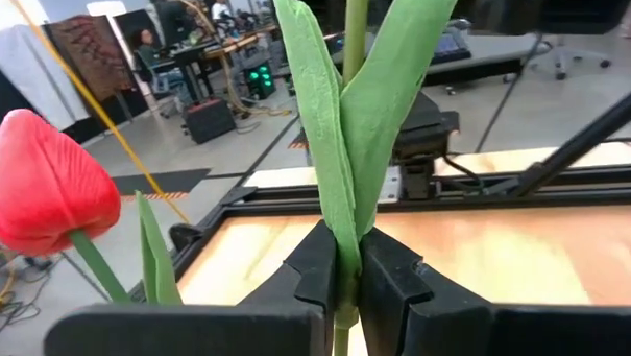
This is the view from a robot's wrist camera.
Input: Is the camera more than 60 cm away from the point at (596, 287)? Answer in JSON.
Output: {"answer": false}
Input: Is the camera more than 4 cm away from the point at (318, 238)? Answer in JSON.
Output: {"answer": true}
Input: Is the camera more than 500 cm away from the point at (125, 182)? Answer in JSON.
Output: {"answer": false}
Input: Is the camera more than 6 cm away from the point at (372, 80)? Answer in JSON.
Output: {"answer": true}
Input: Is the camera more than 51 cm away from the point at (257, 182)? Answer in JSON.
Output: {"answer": true}
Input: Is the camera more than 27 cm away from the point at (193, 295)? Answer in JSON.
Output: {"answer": true}
